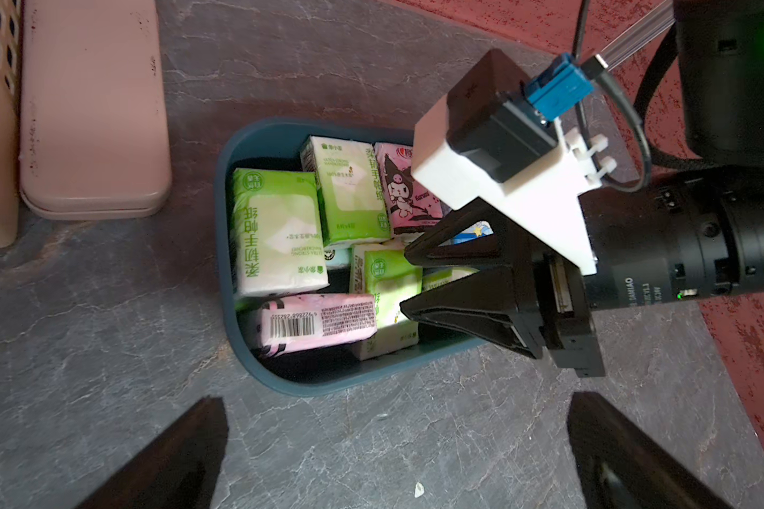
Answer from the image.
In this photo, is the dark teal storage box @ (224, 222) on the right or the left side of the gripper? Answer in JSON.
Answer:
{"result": "left"}
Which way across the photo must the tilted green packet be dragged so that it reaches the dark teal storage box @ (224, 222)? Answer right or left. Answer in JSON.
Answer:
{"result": "left"}
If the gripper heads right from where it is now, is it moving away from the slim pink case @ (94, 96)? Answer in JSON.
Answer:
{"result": true}
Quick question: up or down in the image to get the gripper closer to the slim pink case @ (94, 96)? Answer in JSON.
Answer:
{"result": "up"}
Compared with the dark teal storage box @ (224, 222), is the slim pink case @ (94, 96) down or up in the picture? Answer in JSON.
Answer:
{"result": "up"}
